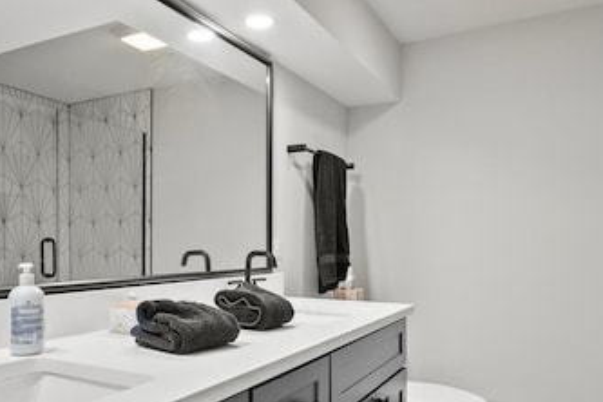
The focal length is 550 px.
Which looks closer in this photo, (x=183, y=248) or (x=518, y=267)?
(x=183, y=248)

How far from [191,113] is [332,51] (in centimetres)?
72

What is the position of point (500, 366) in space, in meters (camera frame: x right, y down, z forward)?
(1.01, 0.86, 2.88)

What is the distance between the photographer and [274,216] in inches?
96.9

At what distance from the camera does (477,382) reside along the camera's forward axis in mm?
2925

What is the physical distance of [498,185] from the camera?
2959 millimetres

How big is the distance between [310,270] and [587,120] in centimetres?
150

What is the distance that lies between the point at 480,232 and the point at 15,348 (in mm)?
2420

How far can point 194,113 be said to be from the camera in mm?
2014

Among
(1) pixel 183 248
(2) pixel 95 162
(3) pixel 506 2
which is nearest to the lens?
(2) pixel 95 162

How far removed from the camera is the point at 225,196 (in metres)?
2.15

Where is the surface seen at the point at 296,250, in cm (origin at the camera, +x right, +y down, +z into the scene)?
(-3, 25, 266)

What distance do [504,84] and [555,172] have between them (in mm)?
523

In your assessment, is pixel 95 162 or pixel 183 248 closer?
pixel 95 162

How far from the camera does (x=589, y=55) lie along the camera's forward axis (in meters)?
2.83

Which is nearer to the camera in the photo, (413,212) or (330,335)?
(330,335)

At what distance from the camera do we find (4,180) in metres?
1.26

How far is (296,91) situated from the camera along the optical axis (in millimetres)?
2719

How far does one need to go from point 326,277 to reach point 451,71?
1.32 meters

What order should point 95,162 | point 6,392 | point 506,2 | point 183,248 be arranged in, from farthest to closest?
point 506,2 > point 183,248 > point 95,162 > point 6,392

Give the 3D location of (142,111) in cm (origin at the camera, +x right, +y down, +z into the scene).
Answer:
(-52, -28, 176)

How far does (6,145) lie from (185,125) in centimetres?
76

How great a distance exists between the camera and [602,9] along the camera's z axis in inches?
111
